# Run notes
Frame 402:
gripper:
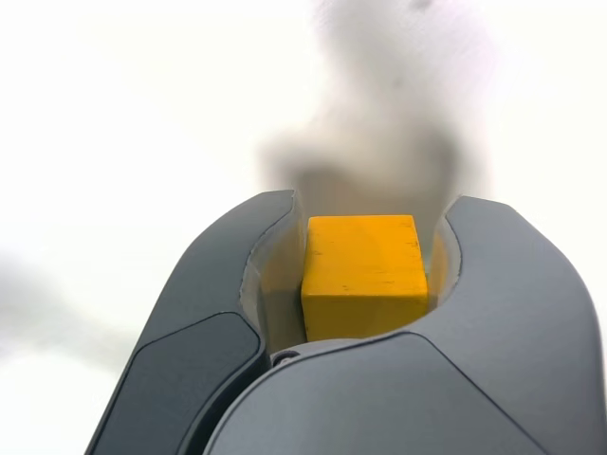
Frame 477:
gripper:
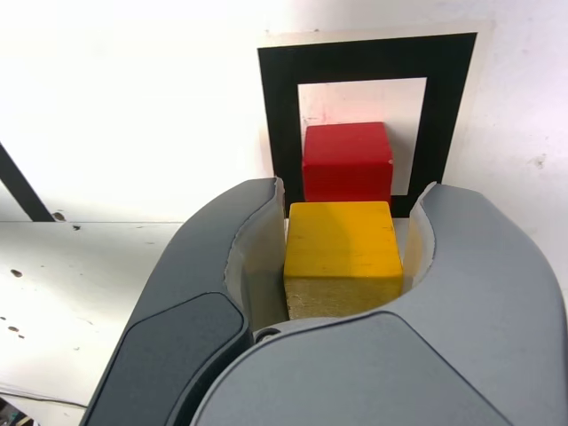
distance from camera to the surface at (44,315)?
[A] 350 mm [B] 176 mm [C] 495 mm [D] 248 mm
A

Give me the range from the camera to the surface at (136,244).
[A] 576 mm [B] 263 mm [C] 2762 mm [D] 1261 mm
B

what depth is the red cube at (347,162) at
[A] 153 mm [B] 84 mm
A

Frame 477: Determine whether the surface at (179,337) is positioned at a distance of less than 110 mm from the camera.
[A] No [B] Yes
B

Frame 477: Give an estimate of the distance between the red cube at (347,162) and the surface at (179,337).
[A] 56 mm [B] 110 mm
B

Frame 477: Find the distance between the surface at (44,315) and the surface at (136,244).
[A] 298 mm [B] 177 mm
B

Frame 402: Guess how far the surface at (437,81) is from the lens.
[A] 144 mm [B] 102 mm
A

